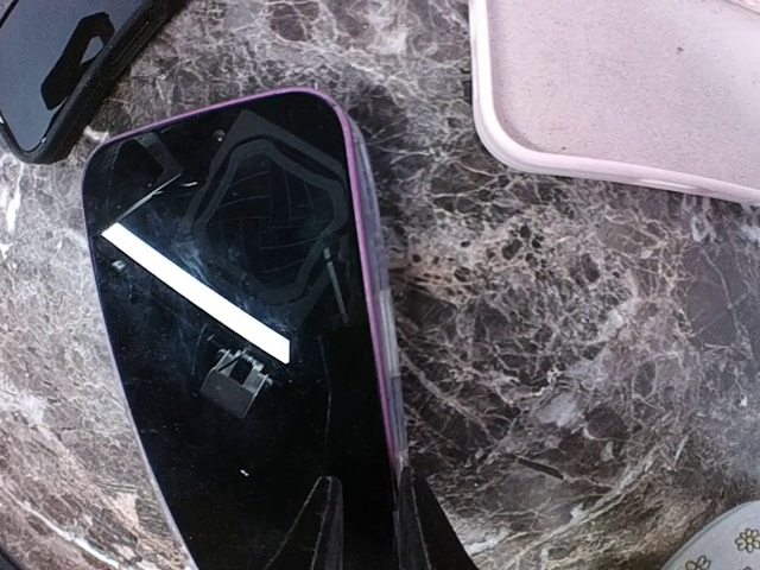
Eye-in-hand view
If this photo were placed immediately to the left of another photo, would the pink case at pixel column 626, row 92 be closer to the join than to this photo's outer edge?
(1) yes
(2) no
(1)
Which border of the frame, left or right, lies nearest the pink case at pixel column 626, row 92?
(1) left
(2) right
(2)
